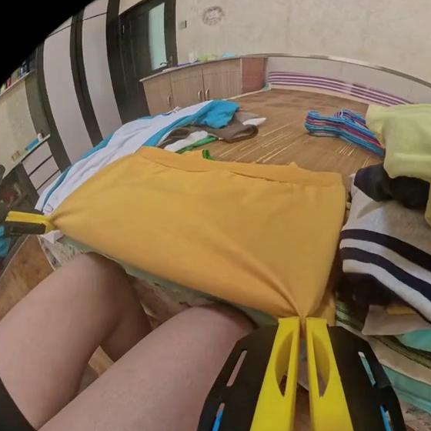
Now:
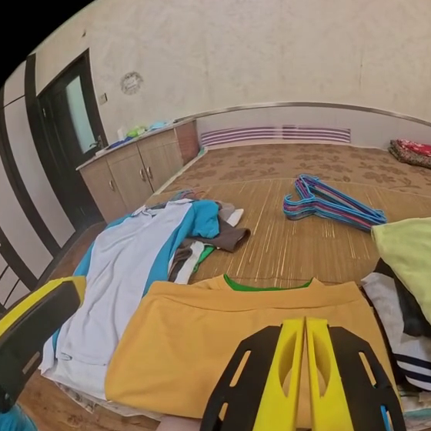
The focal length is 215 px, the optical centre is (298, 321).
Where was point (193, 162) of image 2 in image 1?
[252, 93]
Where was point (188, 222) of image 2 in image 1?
[201, 112]
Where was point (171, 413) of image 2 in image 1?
[75, 242]
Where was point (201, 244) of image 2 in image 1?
[205, 133]
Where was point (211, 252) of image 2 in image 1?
[211, 141]
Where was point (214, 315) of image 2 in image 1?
[169, 174]
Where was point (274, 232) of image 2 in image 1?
[284, 138]
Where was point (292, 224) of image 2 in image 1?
[309, 137]
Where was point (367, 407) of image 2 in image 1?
on the gripper
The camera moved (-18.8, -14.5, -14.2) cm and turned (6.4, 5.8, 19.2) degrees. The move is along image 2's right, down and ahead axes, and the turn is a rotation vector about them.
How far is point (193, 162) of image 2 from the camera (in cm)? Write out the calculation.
In image 1: (252, 93)
Lens distortion: too large to triangulate
Depth by eye ≈ 138.8 cm
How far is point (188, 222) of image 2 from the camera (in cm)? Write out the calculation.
In image 1: (201, 112)
Lens distortion: too large to triangulate
Depth by eye ≈ 60.8 cm
